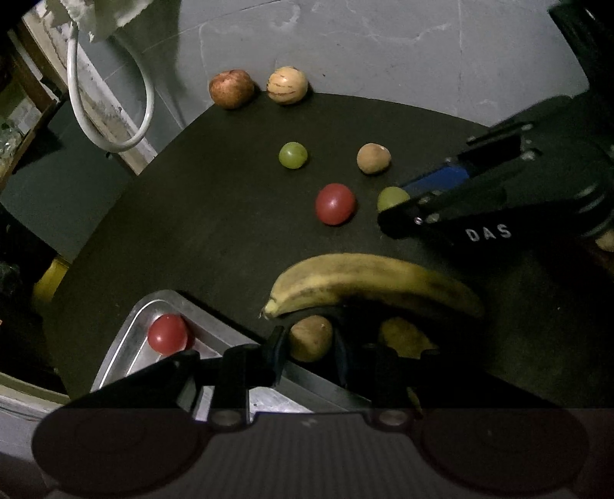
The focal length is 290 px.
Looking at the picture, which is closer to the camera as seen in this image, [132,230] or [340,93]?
[132,230]

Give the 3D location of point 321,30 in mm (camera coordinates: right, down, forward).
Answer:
(12, -274, 246)

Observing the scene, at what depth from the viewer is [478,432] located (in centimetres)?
4.6

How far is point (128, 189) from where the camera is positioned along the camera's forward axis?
0.338 m

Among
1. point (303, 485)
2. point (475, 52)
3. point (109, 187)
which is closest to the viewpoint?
point (303, 485)

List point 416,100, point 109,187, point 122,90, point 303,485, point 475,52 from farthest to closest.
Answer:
point 109,187 → point 122,90 → point 416,100 → point 475,52 → point 303,485

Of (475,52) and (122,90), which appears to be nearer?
(475,52)

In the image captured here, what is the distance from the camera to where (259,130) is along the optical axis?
0.316m

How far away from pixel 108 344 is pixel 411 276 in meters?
0.274

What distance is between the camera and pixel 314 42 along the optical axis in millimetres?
265

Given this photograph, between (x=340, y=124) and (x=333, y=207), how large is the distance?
14.4cm

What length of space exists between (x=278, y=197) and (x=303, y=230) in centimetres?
4.9

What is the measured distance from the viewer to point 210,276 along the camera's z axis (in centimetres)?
22.6

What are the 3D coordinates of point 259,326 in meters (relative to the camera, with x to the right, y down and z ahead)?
(-0.036, 0.042, 0.195)

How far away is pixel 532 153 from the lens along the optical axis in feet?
0.299

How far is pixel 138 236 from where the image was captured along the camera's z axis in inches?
10.99

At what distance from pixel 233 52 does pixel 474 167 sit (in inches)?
15.21

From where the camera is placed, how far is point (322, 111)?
307mm

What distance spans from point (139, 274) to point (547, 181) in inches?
12.47

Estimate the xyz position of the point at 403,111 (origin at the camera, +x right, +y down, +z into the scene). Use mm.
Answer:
(106, -176, 277)

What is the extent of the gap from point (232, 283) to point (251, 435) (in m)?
0.175

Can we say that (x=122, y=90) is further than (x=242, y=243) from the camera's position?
Yes

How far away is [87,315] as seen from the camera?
24.5 cm
